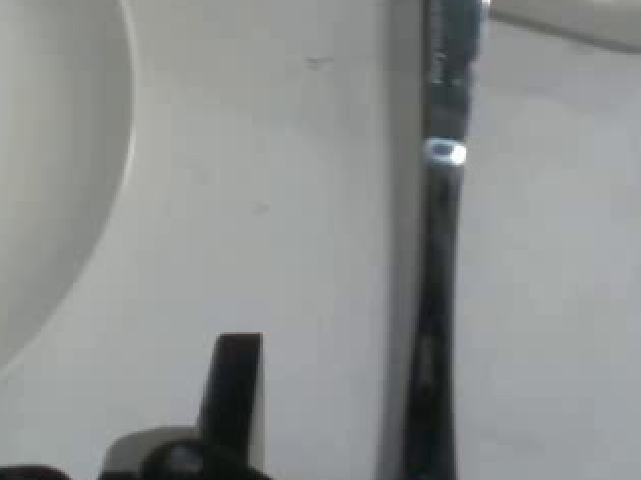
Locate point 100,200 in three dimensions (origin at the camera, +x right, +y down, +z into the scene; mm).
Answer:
(-56, -10, 310)

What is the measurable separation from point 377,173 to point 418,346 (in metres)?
0.049

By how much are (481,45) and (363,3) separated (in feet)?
0.120

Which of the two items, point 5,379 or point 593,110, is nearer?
point 5,379

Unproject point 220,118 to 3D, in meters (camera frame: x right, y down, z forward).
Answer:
(-0.027, -0.033, 0.336)

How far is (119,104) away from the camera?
31.4 centimetres

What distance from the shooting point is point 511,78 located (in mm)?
345

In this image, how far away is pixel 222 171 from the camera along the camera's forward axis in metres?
0.333

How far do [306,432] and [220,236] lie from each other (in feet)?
0.184

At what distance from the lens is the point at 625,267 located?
1.115 ft

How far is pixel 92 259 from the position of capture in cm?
30.4

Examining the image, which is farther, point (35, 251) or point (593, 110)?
point (593, 110)

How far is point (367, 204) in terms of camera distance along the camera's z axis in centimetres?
33.6

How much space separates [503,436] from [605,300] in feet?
0.153

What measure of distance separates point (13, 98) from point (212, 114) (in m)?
0.053

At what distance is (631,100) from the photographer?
0.347m

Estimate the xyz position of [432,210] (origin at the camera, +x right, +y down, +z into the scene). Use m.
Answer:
(0.030, -0.008, 0.326)

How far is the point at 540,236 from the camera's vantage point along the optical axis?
0.339 meters

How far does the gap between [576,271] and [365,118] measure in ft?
0.234

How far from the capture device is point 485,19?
347 millimetres
